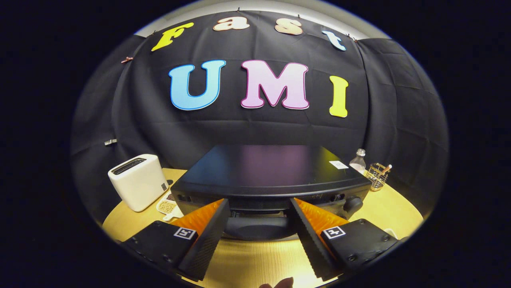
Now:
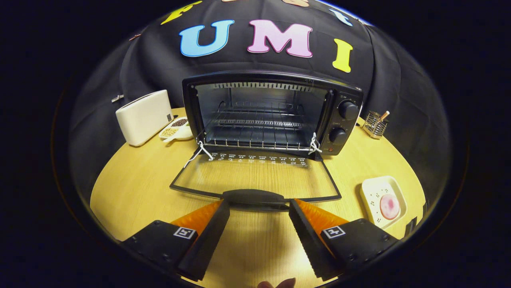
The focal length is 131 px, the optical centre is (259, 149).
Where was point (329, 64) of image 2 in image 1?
[326, 112]
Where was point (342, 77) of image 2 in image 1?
[339, 124]
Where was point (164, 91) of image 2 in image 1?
[155, 157]
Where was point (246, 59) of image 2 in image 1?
[240, 116]
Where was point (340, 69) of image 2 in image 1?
[337, 115]
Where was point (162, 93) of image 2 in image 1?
[153, 161]
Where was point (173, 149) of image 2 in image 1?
hidden
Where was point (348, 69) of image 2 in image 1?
[345, 113]
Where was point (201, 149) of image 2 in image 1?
hidden
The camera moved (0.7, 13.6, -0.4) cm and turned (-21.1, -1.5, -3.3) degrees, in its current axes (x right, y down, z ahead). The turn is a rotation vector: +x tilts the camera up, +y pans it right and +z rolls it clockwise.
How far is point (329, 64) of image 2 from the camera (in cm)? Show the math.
Match in image 1: (326, 112)
Lens distortion: too large to triangulate
Depth: about 53.0 cm
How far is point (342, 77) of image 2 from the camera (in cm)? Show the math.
Match in image 1: (339, 124)
Lens distortion: too large to triangulate
Depth: about 58.3 cm
